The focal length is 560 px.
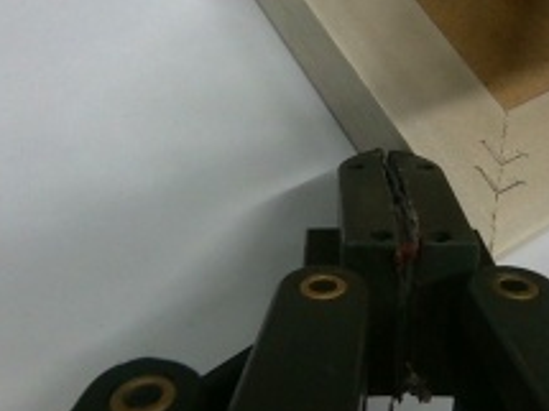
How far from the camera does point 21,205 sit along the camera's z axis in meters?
0.11

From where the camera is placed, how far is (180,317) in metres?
0.11

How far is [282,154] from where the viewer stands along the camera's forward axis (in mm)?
115

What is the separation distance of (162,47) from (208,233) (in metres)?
0.05

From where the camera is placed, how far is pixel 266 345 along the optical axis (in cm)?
6.3

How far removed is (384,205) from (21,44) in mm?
95

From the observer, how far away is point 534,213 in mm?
105

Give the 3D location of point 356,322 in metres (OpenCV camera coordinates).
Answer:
(0.010, 0.014, 0.066)

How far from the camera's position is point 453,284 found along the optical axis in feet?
0.25

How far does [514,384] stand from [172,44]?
4.32 inches

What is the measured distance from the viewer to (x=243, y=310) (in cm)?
11.2

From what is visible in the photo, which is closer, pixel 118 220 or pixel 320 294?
pixel 320 294

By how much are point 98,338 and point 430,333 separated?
0.06 meters

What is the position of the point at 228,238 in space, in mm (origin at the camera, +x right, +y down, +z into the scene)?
(-9, 7, 117)

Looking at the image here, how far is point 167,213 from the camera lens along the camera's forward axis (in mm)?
117

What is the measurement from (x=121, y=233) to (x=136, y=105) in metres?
0.03

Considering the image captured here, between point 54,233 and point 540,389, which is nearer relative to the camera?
point 540,389

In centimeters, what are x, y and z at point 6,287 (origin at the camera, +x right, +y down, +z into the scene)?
(-4.9, 1.5, 10.8)

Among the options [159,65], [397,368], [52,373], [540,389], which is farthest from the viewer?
[159,65]

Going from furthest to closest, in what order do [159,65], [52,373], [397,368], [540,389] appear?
1. [159,65]
2. [52,373]
3. [397,368]
4. [540,389]

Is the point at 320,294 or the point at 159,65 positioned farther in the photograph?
the point at 159,65

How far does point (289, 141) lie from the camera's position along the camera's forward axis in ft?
0.38

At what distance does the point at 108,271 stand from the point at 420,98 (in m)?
0.07
